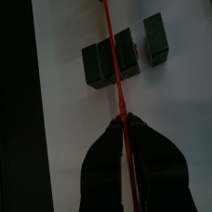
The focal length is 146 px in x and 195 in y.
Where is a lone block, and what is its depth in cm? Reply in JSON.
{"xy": [155, 38], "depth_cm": 17.5}
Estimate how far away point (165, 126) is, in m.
0.205
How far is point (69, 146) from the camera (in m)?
0.235
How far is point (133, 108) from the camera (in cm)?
21.6
